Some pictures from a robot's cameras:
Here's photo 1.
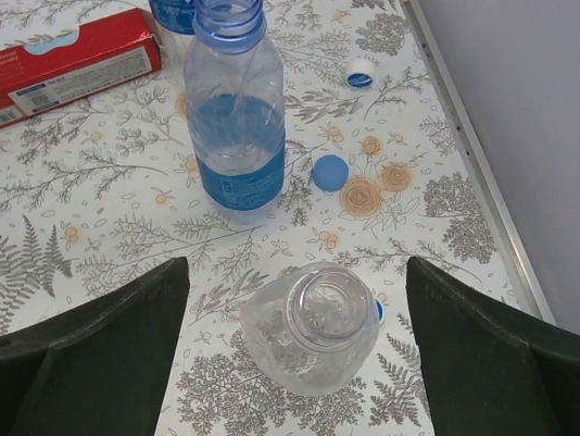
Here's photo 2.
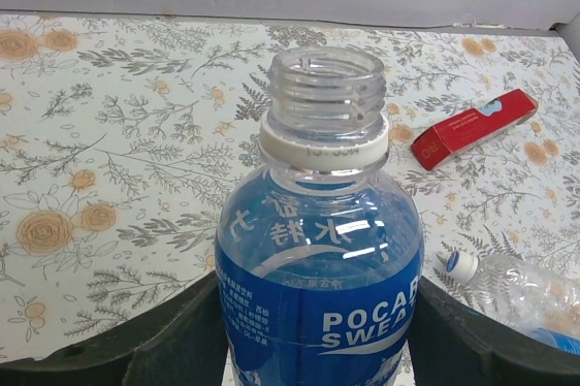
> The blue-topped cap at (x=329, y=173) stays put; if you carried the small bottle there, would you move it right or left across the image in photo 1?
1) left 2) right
2) right
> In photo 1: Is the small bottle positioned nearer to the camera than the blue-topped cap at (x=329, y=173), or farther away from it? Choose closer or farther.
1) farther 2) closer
2) closer
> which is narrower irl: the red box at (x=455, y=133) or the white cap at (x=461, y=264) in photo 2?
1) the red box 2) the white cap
2) the white cap
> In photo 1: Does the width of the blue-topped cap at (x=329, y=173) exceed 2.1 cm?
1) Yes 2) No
1) Yes
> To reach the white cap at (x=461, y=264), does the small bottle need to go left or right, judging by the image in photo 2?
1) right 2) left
1) right
